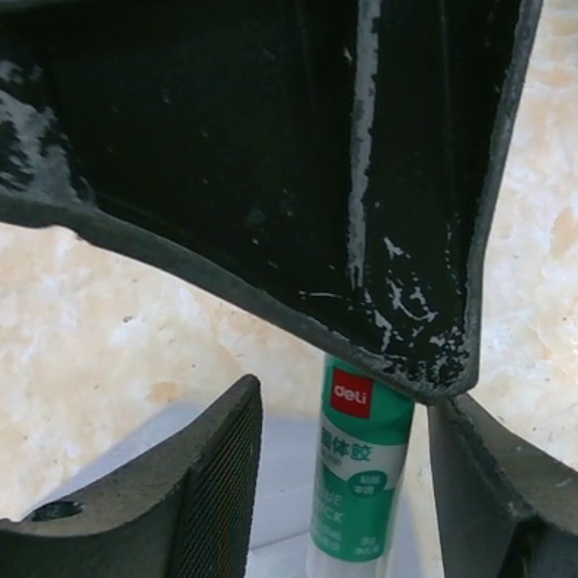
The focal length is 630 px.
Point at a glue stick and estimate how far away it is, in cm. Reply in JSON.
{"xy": [367, 411], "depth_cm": 12.1}
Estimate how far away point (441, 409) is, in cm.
12.6
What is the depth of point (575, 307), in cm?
31.3
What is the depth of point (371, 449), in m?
0.124
